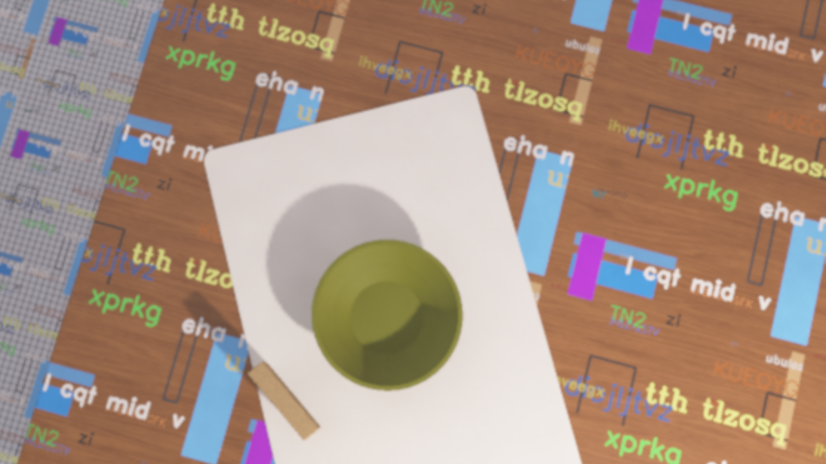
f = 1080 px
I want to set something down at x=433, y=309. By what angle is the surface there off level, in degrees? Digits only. 47
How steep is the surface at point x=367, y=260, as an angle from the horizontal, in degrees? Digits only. 49
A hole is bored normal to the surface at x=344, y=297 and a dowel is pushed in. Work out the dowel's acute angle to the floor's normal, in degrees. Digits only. 47
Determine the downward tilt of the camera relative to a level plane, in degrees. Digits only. 81
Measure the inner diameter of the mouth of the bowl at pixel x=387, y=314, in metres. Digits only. 0.13
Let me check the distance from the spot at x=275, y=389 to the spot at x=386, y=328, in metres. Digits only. 0.13
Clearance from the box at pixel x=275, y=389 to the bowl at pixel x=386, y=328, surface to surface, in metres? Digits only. 0.04
